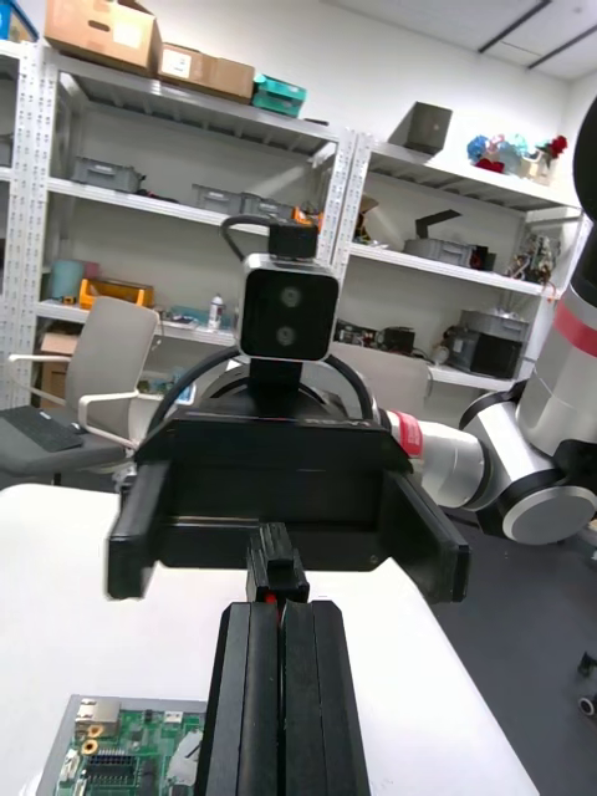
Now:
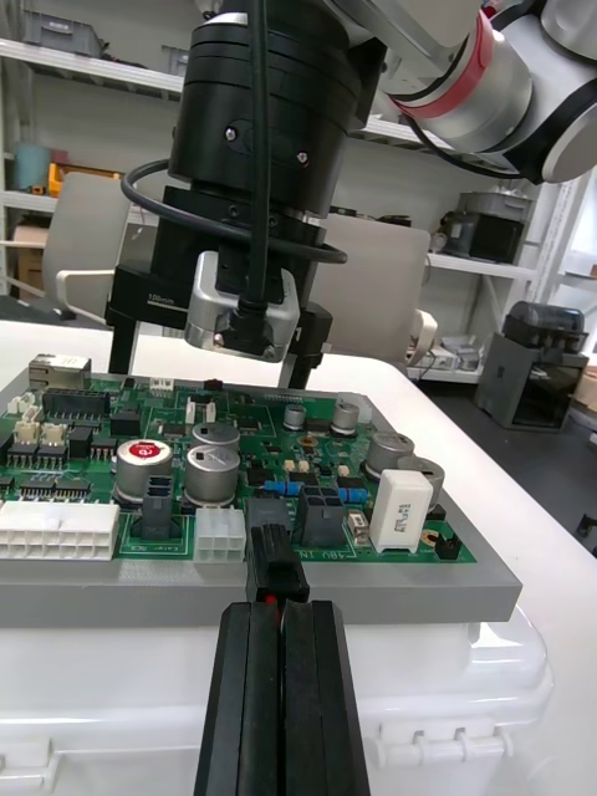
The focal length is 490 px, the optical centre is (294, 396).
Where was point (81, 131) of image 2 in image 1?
[113, 247]
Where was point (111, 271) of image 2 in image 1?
[130, 396]
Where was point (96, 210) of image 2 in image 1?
[121, 336]
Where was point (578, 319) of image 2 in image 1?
hidden
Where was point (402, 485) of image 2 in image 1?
out of view
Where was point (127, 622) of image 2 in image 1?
out of view
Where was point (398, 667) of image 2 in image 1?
out of view
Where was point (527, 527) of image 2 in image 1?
[490, 775]
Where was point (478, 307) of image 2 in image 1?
hidden
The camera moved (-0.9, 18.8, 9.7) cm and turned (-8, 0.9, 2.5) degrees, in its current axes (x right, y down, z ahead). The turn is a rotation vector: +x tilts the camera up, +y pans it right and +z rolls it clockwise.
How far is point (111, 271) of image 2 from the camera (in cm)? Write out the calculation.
In image 1: (130, 396)
Lens distortion: small
With the camera's turn undone = (130, 396) rotated by (8, -0.9, -2.5) degrees = (119, 334)
Parallax in y = 334 − 271 = 63 px
Pixels from centre = 334 − 396 = -62 px
Depth = (focal length × move down − pixels from centre × move ahead) / parallax = (490 × 18.8 − (-62) × 9.7) / 63 = (9212 − (-601.4)) / 63 = 9813.4 / 63 = 155.8 cm
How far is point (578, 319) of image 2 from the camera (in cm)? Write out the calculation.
In image 1: hidden, so can't triangulate
Depth by eye ≈ 250.2 cm
